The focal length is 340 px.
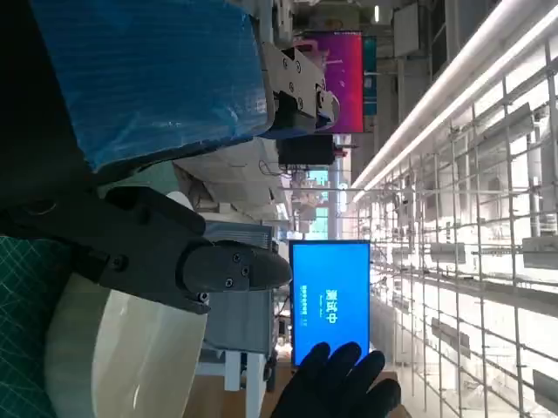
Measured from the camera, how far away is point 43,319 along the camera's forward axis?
22.7 cm

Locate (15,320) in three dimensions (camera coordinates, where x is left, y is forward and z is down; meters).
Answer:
(0.157, 0.202, 0.066)

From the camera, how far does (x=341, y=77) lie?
2017 mm

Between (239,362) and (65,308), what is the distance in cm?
112.6

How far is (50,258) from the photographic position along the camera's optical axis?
23.5 cm

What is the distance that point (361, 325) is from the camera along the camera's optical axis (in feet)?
4.660

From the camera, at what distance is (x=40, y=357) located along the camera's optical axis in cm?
22.1

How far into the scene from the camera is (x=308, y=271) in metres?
1.468

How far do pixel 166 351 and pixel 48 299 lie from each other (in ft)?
0.682

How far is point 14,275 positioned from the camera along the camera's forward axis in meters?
0.203

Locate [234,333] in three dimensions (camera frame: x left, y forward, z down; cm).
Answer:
(15.1, 120.6, 43.4)

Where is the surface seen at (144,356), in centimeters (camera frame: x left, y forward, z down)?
(15.1, 38.5, 16.5)

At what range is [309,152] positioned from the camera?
7.772 feet

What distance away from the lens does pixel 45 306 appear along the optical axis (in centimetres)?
22.9

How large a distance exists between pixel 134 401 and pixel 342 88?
199.3 centimetres

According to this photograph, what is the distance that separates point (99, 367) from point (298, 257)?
3.995 ft

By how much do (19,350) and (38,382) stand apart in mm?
31
